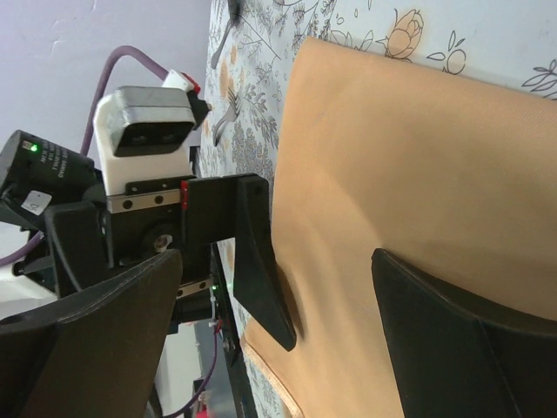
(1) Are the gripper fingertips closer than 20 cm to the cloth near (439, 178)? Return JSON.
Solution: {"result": true}
